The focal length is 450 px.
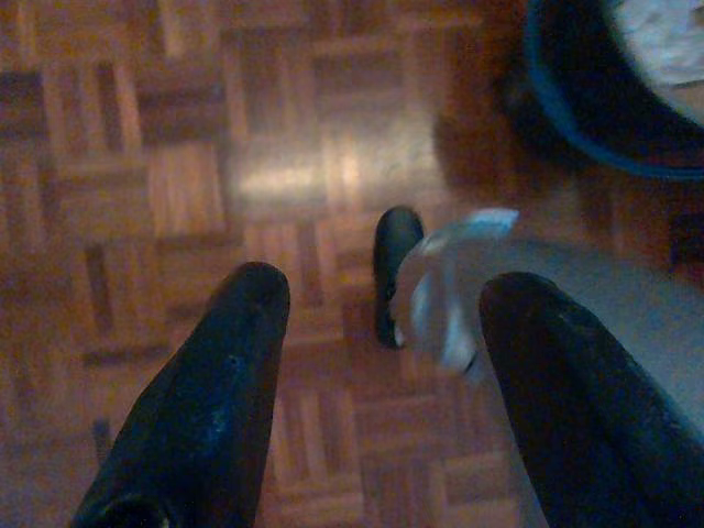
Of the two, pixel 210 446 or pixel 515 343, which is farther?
pixel 515 343

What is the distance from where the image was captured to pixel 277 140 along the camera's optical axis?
0.641 meters

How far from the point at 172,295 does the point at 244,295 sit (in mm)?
616

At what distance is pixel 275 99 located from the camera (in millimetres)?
640

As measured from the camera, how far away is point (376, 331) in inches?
24.99

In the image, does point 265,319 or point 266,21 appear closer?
point 265,319

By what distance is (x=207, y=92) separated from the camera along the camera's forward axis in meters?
0.642

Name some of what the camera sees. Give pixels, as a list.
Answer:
- bin [615, 99]

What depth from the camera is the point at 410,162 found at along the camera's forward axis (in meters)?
0.641

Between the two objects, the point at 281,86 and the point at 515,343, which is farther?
the point at 281,86

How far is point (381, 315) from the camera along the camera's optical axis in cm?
62.0

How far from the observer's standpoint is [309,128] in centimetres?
64.1

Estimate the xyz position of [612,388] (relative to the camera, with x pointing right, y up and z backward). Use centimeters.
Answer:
(3.7, -1.7, -6.2)

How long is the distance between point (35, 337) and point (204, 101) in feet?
1.414

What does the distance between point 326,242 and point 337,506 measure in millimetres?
396

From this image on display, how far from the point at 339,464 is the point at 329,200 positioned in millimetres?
393

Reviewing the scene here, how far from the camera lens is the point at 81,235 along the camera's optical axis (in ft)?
2.124

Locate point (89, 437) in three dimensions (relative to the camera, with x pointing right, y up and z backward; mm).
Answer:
(-395, -254, -652)
